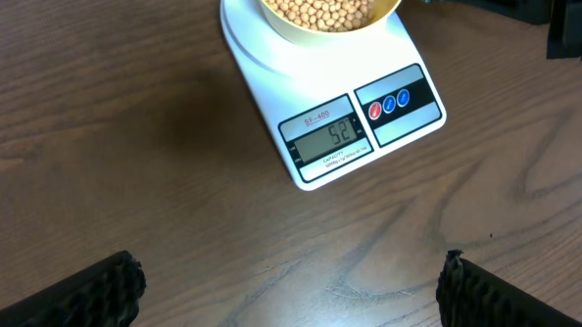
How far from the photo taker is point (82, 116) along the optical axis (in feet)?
0.907

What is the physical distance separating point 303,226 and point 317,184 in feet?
0.130

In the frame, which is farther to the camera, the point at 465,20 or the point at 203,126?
the point at 465,20

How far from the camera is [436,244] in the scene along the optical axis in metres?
0.281

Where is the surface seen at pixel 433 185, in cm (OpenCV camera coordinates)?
(13.0, 2.0, 28.9)

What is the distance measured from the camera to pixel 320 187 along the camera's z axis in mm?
282

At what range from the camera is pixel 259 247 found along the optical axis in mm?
269

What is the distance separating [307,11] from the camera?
251 millimetres

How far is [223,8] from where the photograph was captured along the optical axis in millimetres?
268

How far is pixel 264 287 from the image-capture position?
26.4 cm

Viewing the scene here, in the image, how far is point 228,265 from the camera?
26.5 cm

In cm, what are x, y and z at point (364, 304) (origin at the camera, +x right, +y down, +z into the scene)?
(6.3, 12.0, 26.8)

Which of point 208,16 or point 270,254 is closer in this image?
point 270,254

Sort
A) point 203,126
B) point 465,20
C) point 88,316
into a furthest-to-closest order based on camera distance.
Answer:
point 465,20
point 203,126
point 88,316

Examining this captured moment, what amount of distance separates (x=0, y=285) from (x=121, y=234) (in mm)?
96

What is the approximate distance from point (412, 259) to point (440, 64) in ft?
0.623

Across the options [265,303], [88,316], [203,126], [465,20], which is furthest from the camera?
[465,20]

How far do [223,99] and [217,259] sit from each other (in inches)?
5.52

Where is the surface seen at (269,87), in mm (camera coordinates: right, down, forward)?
(-18, -64, 269)

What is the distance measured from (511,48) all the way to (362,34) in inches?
7.89

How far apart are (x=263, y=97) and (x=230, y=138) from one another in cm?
4.7

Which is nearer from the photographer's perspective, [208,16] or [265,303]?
[265,303]

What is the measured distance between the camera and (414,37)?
312 millimetres
